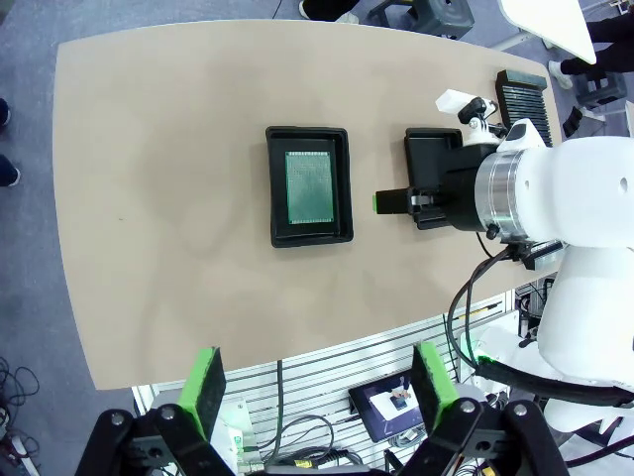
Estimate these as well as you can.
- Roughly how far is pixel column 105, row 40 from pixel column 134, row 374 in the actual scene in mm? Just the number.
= 565
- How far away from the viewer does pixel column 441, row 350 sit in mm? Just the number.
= 881
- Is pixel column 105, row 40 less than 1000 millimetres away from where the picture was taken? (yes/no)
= Yes.
